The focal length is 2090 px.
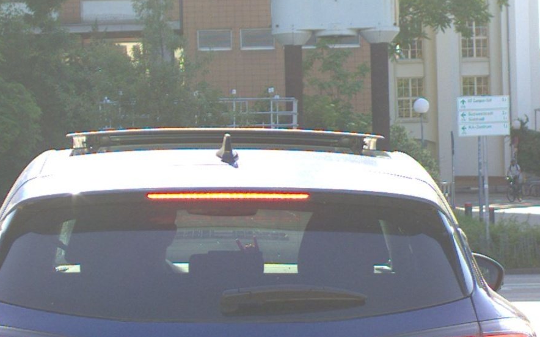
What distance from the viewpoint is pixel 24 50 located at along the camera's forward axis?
62.9 metres

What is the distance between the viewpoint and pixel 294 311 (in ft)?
16.2

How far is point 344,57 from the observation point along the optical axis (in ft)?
220

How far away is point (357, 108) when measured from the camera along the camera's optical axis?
67.5 meters

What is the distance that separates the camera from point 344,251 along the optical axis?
503 cm

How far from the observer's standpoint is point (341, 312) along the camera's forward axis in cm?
494

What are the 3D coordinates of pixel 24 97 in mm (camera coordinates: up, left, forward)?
(1827, 6361, 54282)

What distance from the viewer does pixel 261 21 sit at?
79606 mm

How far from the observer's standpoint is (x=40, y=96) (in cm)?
5447

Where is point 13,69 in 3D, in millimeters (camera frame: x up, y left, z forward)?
(2551, 6683, 54599)

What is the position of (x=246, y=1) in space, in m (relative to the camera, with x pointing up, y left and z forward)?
(6.30, 0.88, 79.57)

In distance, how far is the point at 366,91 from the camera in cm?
6645

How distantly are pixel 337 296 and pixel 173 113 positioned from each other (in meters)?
36.3
